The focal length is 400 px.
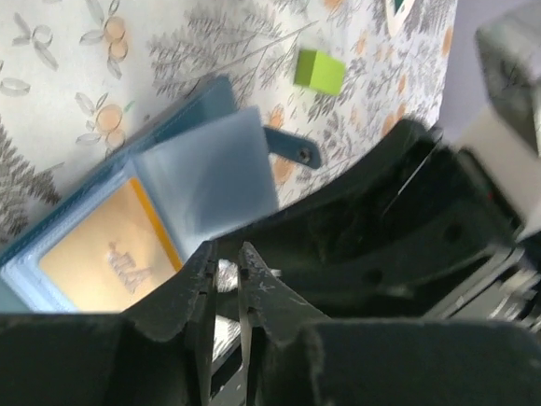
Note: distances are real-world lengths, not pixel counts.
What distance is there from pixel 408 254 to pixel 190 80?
0.131m

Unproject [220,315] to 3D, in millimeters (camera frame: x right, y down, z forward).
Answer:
(-24, 52, 185)

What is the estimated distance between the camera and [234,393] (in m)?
0.331

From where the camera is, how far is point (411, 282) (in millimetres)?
150

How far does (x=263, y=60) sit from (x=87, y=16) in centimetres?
12.1

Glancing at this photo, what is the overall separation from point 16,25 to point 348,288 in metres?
0.154

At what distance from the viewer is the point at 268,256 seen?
208 millimetres

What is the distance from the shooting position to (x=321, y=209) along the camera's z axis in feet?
0.638

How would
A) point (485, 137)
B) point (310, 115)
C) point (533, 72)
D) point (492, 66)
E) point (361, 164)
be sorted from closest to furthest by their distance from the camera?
point (533, 72)
point (492, 66)
point (485, 137)
point (361, 164)
point (310, 115)

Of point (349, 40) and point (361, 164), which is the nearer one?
point (361, 164)

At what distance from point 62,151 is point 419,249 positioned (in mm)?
143

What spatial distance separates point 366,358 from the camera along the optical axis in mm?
33

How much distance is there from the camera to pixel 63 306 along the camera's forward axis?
159 millimetres

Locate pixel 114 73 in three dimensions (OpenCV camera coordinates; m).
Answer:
(-0.067, -0.055, 0.164)

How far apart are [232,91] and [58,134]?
10.6 centimetres

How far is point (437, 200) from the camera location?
0.570ft

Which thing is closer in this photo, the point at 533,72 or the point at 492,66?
the point at 533,72

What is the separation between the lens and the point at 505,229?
146 mm

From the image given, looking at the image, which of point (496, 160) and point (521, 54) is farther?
point (496, 160)

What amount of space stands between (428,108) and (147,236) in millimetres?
527

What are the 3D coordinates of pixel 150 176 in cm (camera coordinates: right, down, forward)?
(-5.6, -1.2, 18.4)

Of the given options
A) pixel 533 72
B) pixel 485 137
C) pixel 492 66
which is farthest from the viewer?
pixel 485 137

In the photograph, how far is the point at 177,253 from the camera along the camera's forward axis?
0.678ft
